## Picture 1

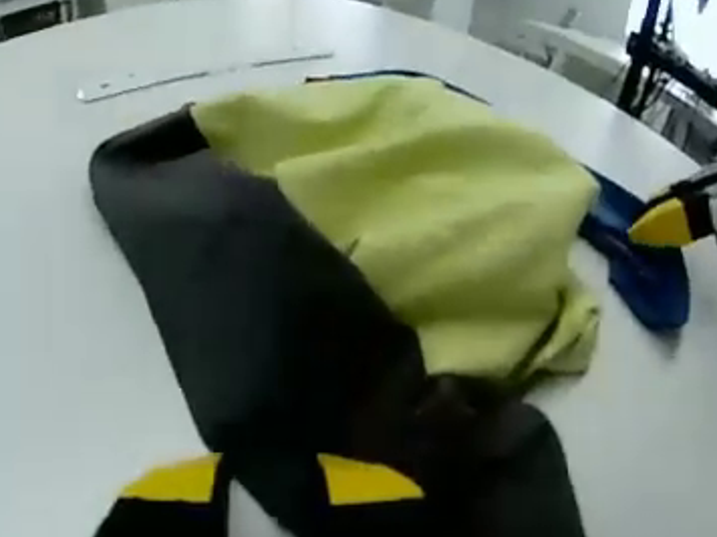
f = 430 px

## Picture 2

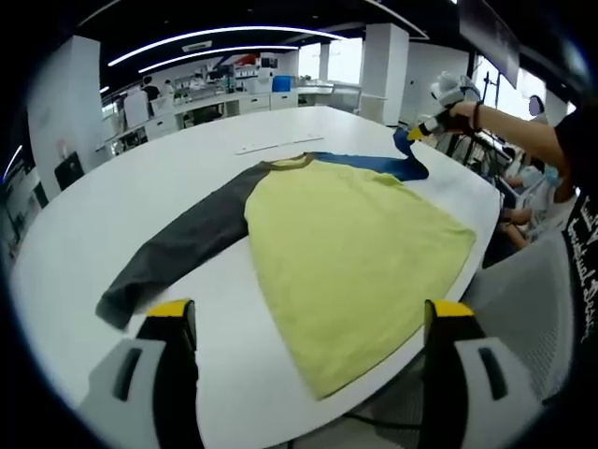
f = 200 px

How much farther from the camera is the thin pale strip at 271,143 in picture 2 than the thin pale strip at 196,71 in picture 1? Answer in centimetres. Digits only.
19.8
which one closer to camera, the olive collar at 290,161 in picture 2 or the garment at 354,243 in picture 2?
garment
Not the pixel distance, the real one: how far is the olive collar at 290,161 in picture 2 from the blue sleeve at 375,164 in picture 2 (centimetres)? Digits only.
22.3
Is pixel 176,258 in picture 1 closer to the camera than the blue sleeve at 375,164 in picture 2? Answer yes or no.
Yes
